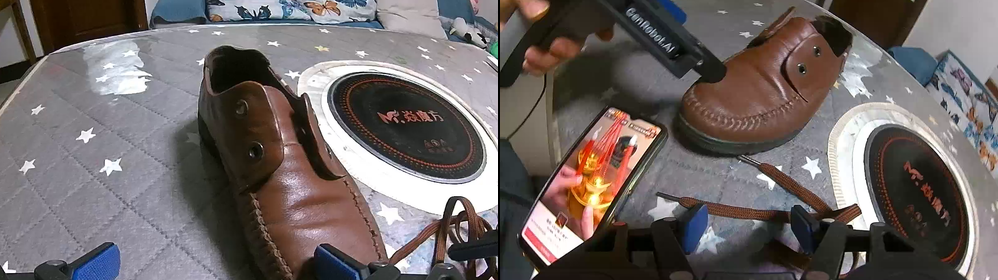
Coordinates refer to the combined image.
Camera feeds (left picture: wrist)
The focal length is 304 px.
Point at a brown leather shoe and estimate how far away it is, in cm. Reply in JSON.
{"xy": [292, 183], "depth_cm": 17.8}
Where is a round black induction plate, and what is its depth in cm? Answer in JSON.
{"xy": [408, 126], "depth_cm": 32.0}
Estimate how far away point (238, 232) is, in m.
0.23
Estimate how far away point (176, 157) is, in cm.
28.9
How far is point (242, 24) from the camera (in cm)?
56.3
